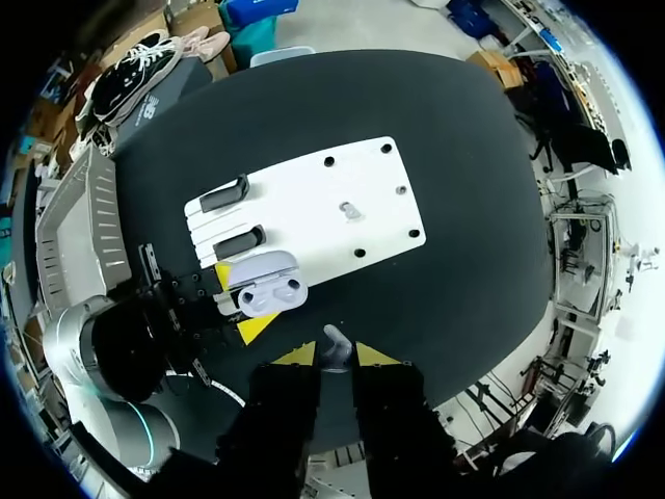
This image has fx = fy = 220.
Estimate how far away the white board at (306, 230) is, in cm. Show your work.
Real size ≈ 15.8 cm
Endpoints: (284, 162), (324, 281)
Size in the image = √((324 − 284)² + (281 − 162)²) = 126 px
Distance from the camera = focal length × real size ÷ size in the image = 220 × 15.8 ÷ 126 = 27.6 cm
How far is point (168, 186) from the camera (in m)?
0.232
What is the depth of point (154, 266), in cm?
13.2
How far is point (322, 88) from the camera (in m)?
0.247
